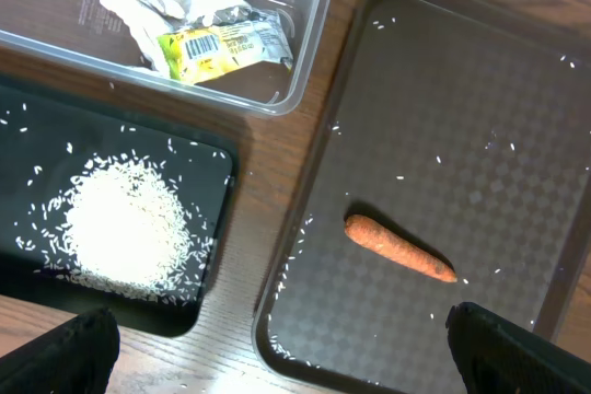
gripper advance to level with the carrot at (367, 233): 0.21 m
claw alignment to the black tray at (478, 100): right by 0.20 m and up by 0.00 m
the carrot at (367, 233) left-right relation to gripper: right
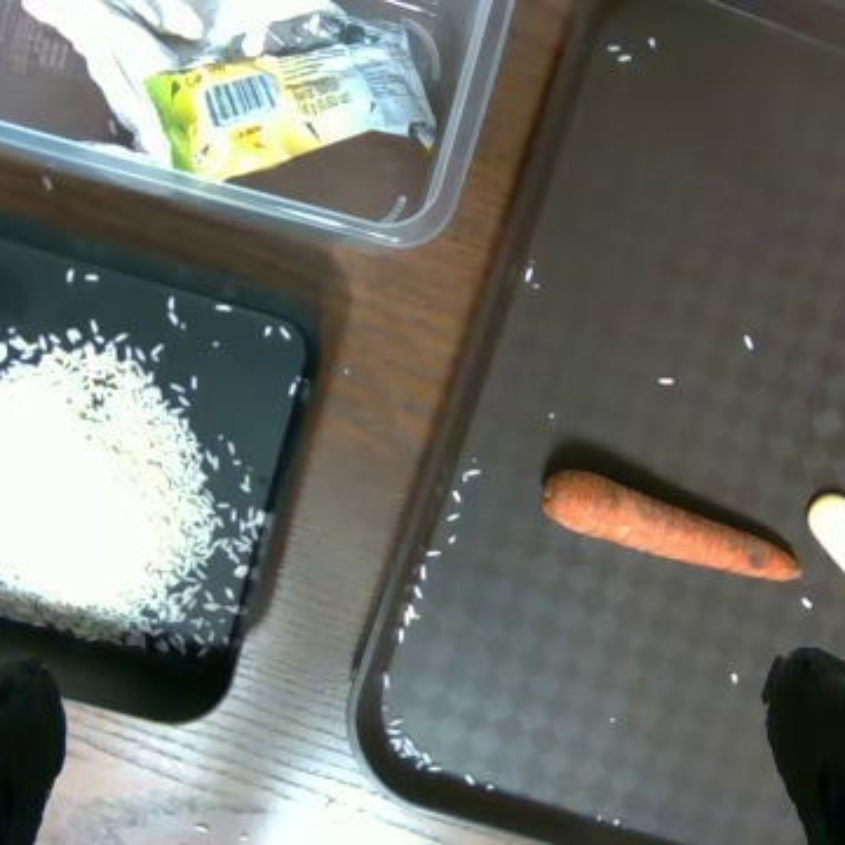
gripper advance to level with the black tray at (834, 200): 0.29 m
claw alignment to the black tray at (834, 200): right by 0.20 m and up by 0.01 m
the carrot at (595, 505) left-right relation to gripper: right
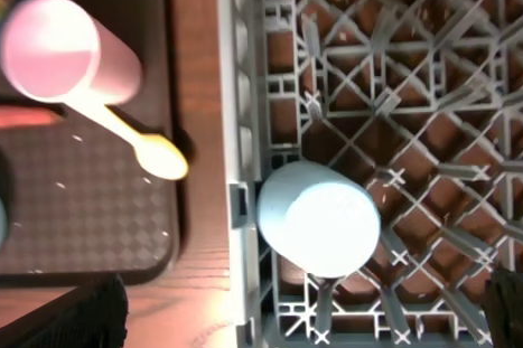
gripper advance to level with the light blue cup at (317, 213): 0.10 m
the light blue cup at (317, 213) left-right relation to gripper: right
